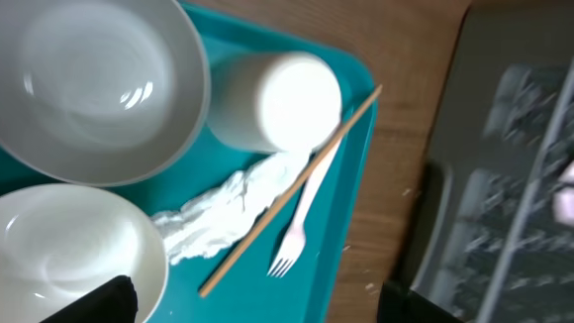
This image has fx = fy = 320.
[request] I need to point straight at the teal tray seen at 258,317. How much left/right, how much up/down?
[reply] Right 0.000 m / down 0.189 m
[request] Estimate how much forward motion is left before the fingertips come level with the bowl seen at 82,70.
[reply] Roughly 0.142 m
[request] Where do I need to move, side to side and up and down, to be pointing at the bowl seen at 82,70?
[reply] Left 0.112 m / up 0.045 m
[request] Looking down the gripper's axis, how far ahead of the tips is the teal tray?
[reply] Roughly 0.153 m
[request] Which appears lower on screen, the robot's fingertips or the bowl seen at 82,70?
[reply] The robot's fingertips
